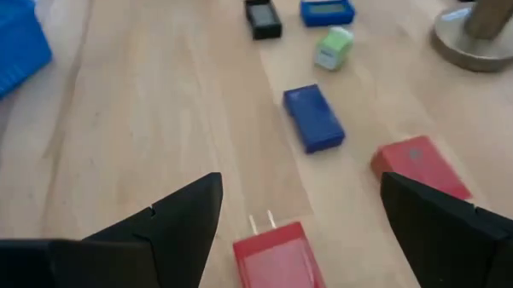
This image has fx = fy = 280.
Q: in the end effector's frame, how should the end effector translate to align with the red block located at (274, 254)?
11 mm left; 67 mm down
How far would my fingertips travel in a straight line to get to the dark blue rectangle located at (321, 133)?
119 mm
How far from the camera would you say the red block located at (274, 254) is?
161 mm
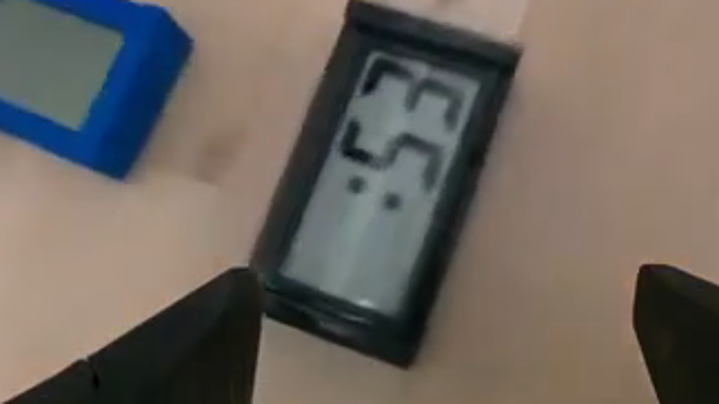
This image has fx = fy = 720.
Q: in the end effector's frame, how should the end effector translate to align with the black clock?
11 mm left; 5 mm up
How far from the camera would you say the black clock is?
135 mm
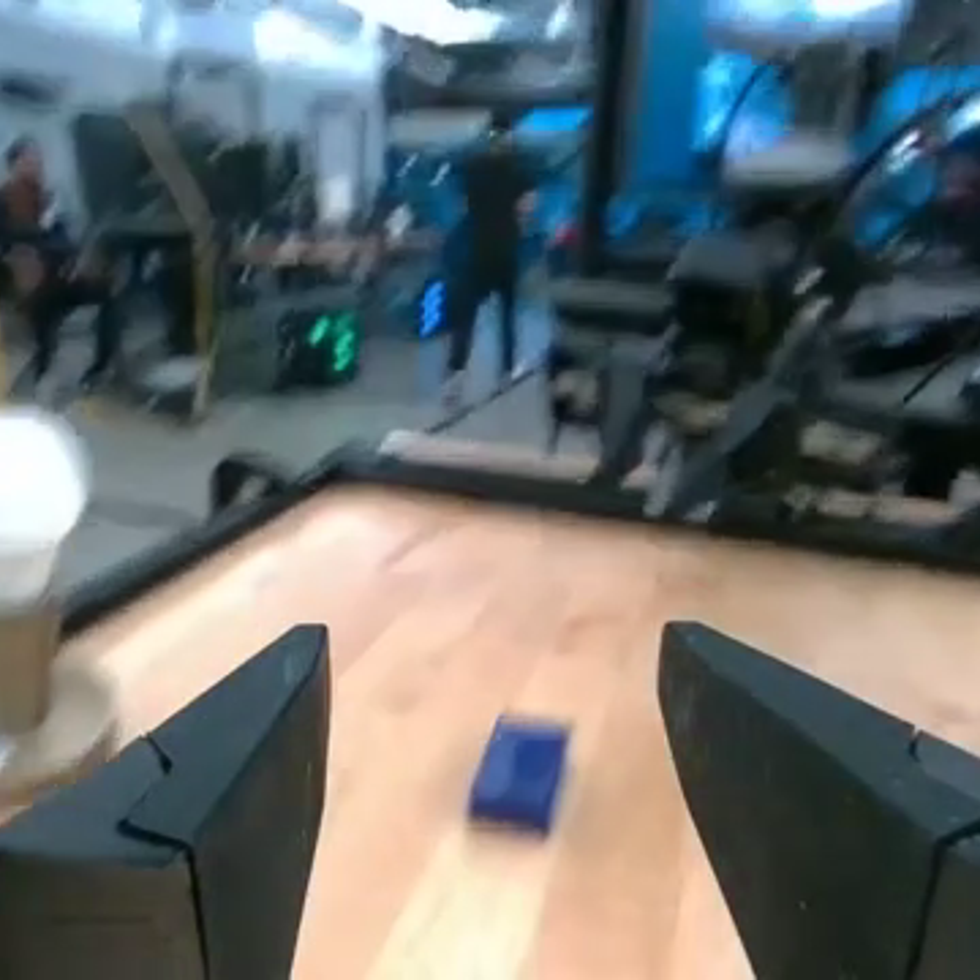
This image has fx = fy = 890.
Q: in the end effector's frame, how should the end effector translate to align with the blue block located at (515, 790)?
33 mm right; 184 mm down
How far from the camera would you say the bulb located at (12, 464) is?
348 mm
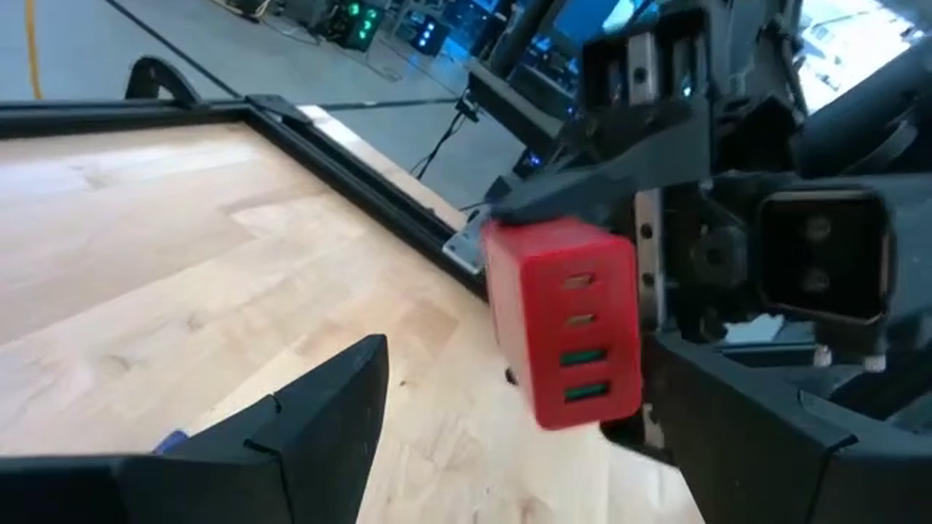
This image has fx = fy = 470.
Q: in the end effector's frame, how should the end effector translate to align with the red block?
11 mm right; 18 mm up
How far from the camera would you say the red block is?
108 mm
